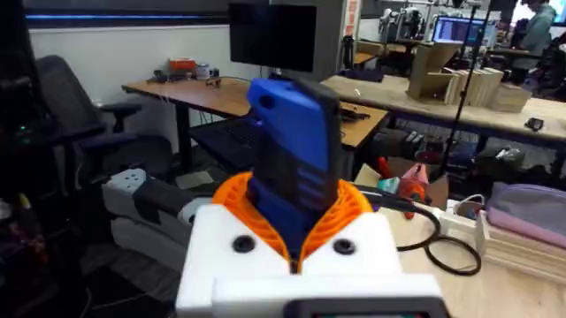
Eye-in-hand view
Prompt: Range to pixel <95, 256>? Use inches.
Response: About 62.8 inches from the camera.

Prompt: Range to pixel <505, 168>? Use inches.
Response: About 86.9 inches from the camera.

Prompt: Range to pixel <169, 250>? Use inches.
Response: About 17.3 inches from the camera.

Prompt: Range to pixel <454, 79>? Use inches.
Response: About 77.7 inches from the camera.

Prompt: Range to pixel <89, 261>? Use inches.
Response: About 61.5 inches from the camera.

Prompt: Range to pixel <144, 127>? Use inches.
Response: About 81.8 inches from the camera.

